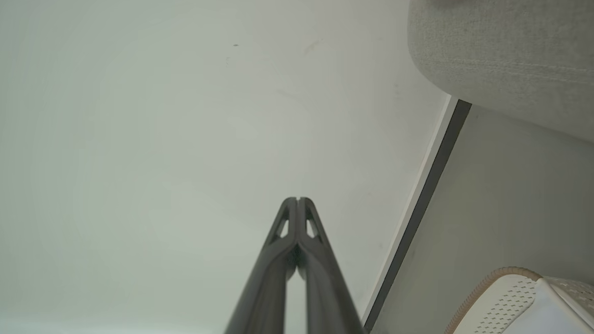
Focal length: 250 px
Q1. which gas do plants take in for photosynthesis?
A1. carbon dioxide

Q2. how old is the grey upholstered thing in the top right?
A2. can't tell from the photo

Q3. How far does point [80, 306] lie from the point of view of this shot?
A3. 84.5 cm.

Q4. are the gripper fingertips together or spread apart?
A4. together

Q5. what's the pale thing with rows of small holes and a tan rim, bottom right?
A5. looks like a basket

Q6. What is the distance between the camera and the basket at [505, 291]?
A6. 37.1 cm.

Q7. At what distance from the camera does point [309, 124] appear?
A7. 63.5 cm.

